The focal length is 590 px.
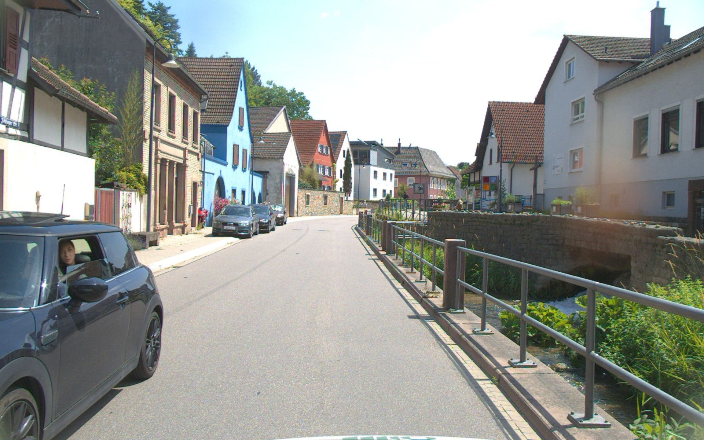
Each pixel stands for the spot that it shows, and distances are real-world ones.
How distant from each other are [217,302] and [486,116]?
44489 millimetres

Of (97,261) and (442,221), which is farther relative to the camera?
(442,221)

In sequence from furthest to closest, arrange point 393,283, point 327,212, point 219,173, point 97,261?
point 327,212 > point 219,173 > point 393,283 > point 97,261

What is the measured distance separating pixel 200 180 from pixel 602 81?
2245cm

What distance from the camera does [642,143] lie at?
3141cm

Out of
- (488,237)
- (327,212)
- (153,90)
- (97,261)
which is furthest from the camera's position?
(327,212)

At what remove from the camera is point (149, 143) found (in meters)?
22.4

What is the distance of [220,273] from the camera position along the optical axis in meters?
14.4

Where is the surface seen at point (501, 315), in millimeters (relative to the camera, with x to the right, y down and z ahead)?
(2710, 1784, 11133)

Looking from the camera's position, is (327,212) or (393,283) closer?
(393,283)

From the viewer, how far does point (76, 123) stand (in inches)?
592

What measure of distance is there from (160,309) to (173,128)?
22.1 meters

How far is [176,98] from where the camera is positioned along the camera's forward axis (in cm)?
2634

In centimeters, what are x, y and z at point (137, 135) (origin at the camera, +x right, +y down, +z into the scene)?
(-800, -279, 2150)

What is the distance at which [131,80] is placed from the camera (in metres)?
21.6

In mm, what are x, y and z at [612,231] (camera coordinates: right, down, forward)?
(5712, 332, 13254)

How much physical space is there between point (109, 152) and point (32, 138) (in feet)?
25.7

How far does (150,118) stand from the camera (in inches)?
890

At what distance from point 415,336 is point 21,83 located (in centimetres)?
936

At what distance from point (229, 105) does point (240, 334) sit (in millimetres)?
36267

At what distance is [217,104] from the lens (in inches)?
1652

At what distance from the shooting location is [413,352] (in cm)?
692
